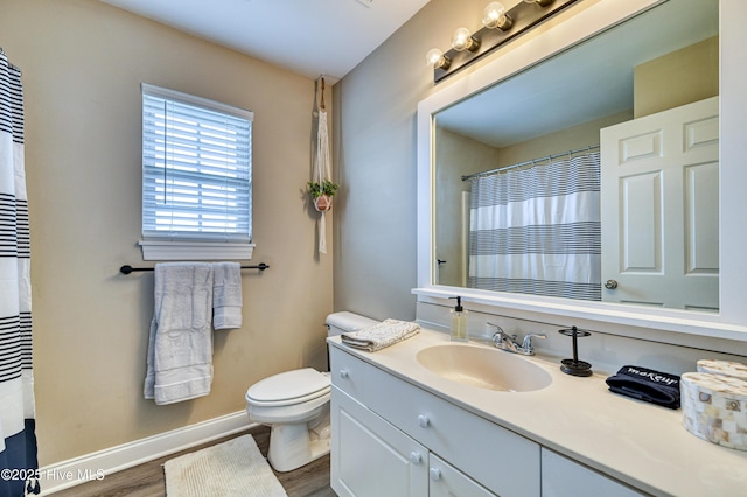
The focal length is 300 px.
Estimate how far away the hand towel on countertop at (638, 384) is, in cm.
76.4
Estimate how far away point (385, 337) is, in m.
1.291
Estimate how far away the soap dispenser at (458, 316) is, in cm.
128.5
